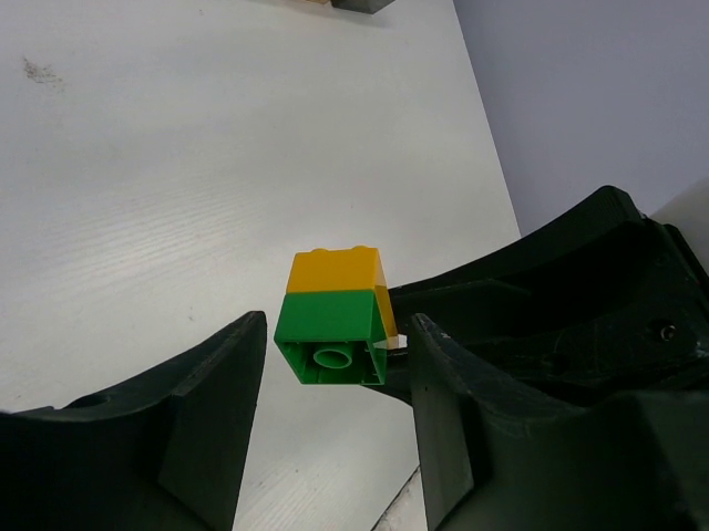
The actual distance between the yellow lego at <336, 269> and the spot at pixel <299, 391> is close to 24.3 cm.
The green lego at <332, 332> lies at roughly 13.4 cm from the camera.
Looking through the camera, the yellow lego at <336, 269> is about 15.0 cm away.
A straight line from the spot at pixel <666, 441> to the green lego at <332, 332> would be 10.6 cm long.
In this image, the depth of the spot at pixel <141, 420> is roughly 6.2 cm.
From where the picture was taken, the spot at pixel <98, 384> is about 25.9 cm away.
